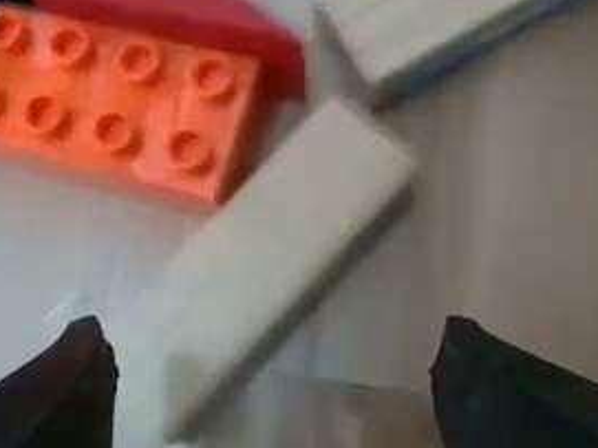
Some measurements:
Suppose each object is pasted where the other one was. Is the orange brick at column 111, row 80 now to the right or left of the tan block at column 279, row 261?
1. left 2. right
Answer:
2
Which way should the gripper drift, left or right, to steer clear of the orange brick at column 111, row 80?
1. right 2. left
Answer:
1
